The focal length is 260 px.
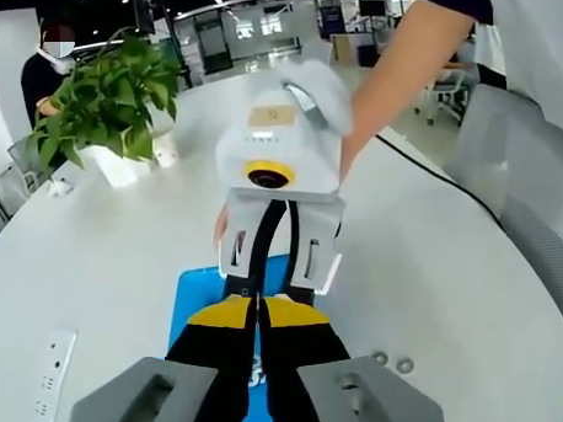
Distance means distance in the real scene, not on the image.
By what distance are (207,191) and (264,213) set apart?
291mm

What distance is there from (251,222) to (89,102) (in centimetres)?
41.8

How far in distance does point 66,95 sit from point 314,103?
1.755 feet

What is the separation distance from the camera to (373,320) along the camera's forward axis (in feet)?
0.744

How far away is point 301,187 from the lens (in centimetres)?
16.2

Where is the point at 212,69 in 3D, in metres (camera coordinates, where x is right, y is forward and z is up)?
(-1.446, 4.797, 3.002)

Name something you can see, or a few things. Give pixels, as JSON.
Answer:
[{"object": "white jersey", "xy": [547, 20]}]

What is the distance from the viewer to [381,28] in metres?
3.880

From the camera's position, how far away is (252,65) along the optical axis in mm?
4788

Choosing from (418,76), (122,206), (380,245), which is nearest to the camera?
(418,76)

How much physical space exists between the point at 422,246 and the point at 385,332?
0.120 meters

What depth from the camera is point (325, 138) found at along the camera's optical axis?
5.90 inches

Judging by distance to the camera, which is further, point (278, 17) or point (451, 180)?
point (278, 17)

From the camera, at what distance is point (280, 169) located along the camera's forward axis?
0.466ft

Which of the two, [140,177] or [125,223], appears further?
[140,177]

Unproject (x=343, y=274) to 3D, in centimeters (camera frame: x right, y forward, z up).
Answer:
(6.9, 27.7, -7.1)

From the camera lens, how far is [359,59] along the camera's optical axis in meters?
4.123

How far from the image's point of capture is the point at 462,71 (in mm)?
1663
